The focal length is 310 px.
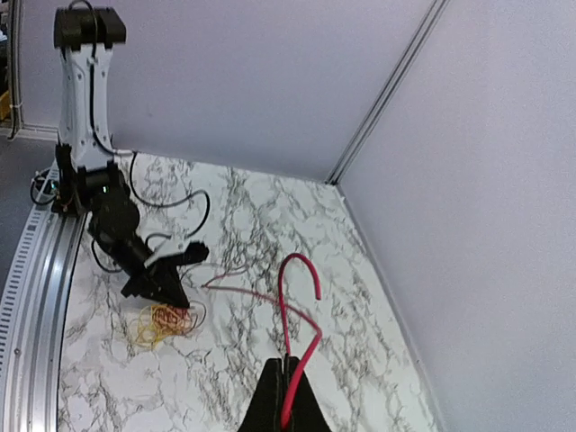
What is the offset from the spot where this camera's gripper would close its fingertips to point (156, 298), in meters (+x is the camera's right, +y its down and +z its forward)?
(-0.196, 0.081, 0.353)

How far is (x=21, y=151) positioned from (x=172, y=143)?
0.432 meters

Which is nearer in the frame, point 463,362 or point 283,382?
point 283,382

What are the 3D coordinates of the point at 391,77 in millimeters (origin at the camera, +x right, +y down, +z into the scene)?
(329, -405, 827)

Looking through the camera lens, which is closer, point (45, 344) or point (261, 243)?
point (45, 344)

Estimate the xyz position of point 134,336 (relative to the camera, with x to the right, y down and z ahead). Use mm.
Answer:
(-240, 201, 444)

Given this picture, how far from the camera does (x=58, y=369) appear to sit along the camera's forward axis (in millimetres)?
347

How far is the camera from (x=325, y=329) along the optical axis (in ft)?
1.969

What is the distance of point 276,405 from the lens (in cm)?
6.9

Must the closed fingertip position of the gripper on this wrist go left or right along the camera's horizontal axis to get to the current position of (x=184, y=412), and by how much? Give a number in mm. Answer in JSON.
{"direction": "left", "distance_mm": 147}

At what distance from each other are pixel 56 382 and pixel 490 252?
2.623 feet

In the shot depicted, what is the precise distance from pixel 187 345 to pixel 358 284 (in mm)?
434

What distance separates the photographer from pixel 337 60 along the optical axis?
0.766 m

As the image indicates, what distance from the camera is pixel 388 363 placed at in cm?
59.2

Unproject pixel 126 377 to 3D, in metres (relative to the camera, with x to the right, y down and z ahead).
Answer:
(-0.237, 0.252, 0.390)

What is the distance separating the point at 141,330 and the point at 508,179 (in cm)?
73.1

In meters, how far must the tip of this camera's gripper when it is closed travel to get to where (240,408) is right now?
0.428

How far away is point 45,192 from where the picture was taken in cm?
55.5

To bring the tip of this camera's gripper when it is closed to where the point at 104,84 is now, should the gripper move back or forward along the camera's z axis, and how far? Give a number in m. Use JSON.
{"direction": "forward", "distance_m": 0.253}

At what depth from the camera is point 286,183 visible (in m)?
0.915

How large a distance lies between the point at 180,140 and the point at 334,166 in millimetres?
515

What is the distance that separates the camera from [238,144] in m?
0.892

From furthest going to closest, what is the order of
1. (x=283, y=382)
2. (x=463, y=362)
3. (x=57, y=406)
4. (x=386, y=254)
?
(x=386, y=254)
(x=463, y=362)
(x=57, y=406)
(x=283, y=382)

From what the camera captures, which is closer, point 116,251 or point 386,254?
point 116,251

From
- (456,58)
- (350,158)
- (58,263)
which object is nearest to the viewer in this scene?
(58,263)

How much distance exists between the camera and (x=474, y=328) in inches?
20.49

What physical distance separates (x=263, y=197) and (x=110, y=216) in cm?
51.0
